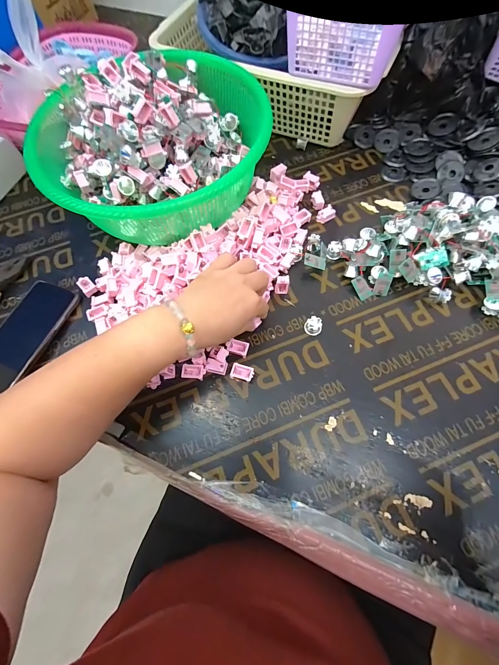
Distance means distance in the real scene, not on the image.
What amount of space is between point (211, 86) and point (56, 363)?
1.580ft

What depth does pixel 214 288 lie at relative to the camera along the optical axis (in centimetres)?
30.2

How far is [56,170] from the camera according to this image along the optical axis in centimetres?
40.8

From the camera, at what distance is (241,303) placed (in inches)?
11.74

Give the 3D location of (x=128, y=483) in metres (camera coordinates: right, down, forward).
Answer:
(-0.415, 0.517, 0.969)

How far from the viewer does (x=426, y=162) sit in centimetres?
48.0

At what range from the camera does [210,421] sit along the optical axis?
0.352 meters

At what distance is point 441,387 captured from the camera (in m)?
0.354

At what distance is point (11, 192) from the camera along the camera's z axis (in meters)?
0.513

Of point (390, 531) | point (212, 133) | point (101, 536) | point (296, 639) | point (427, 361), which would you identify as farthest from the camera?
point (101, 536)

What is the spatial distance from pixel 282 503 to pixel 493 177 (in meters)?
0.565

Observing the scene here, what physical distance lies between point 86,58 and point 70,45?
7.8cm

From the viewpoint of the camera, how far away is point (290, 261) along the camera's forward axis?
41.8 cm

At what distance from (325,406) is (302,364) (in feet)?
0.195

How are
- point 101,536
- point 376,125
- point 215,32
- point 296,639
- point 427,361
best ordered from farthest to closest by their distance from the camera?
point 101,536 > point 376,125 > point 215,32 > point 427,361 > point 296,639

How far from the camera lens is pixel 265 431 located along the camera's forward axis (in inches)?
13.60

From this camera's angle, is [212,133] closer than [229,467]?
No

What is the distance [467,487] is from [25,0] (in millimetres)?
922

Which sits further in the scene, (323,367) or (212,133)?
(212,133)

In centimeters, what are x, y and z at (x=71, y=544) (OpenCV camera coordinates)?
(-50.9, 60.6, 80.9)

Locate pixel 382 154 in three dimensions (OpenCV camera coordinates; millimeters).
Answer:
(237, -318, 507)

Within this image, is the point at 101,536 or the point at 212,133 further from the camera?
the point at 101,536

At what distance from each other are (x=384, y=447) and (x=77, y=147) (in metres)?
0.599
